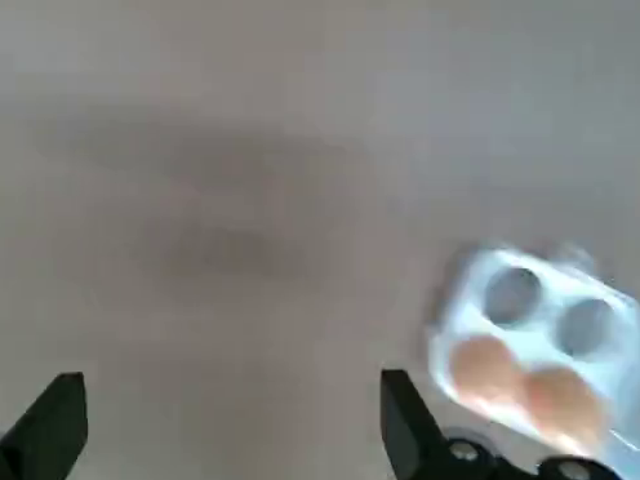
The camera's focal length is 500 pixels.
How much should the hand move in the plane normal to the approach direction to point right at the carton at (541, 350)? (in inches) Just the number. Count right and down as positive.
[7.1, 2.3]

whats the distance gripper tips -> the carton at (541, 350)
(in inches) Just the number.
9.5

